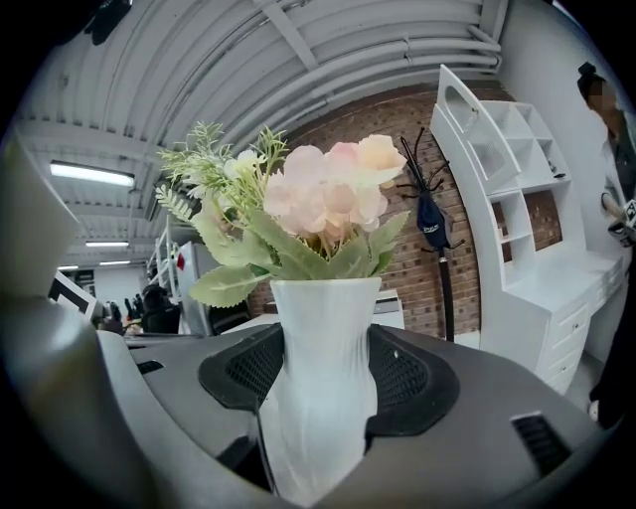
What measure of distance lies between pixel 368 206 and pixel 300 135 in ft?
5.648

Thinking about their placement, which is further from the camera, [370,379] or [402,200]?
[402,200]

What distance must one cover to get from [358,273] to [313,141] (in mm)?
1594

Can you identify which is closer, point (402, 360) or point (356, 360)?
point (402, 360)

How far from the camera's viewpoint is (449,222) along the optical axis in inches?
25.35

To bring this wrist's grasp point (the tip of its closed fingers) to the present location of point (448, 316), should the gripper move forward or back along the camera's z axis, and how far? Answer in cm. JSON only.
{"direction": "forward", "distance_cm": 55.6}

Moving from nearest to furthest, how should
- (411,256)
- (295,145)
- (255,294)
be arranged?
1. (411,256)
2. (295,145)
3. (255,294)

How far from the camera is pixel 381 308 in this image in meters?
0.825

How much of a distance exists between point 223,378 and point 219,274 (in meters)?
0.064

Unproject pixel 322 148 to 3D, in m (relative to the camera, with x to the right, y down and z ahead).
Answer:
(0.009, -0.962, 1.210)

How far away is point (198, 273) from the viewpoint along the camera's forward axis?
1.118m

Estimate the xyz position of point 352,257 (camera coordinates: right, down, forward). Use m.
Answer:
(0.017, 0.002, 0.081)

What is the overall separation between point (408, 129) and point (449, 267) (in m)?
1.112

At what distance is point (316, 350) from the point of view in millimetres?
80

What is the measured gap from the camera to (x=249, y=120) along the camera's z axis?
3.523ft

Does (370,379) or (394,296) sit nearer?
(370,379)

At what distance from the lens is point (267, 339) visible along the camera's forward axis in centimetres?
7.4

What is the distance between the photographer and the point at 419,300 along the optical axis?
93.3cm

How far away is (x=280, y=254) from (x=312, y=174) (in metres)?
0.047

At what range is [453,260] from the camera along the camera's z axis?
2.739 ft

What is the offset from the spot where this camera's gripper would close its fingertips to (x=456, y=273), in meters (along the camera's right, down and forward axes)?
(0.940, 0.087, 0.719)

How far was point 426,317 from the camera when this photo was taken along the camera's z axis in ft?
2.979

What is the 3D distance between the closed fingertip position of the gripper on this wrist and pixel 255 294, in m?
1.678

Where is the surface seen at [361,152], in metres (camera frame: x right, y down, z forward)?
(0.023, -0.058, 0.075)

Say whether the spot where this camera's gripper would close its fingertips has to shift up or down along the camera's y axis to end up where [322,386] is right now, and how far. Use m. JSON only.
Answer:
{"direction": "down", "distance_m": 0.033}

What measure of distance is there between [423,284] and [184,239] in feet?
8.001

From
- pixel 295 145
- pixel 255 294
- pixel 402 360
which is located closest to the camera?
pixel 402 360
